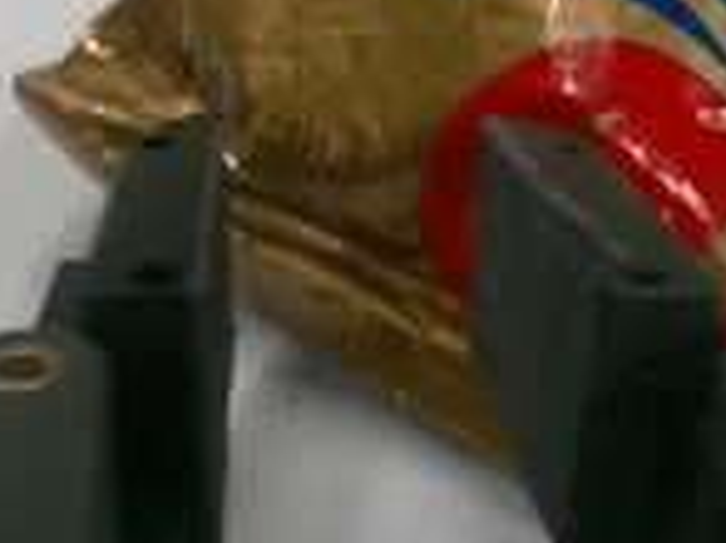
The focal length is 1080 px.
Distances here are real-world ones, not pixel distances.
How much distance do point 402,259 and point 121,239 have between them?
3.4cm

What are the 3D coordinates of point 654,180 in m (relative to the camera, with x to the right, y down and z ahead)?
(0.027, -0.009, 0.101)

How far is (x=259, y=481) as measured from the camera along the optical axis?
0.399ft

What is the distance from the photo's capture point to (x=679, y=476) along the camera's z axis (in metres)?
0.08

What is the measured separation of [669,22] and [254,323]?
5.9 cm

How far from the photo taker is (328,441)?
0.12 m

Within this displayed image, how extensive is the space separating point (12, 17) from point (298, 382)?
0.07 metres

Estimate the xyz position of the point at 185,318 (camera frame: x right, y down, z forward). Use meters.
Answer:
(-0.013, 0.003, 0.076)

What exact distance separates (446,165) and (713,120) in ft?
0.08

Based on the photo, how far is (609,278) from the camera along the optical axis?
7.7 cm

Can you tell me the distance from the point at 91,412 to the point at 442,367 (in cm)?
4.6

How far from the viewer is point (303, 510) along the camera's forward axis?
120mm

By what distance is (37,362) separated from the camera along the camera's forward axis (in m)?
0.07

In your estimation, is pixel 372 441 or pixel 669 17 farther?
pixel 372 441

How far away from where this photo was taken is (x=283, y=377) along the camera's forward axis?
0.420 ft

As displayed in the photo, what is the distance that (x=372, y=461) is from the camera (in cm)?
12.4

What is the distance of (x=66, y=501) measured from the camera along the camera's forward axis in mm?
61

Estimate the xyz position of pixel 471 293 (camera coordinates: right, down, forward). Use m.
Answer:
(0.010, 0.002, 0.104)

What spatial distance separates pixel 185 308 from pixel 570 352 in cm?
2.9
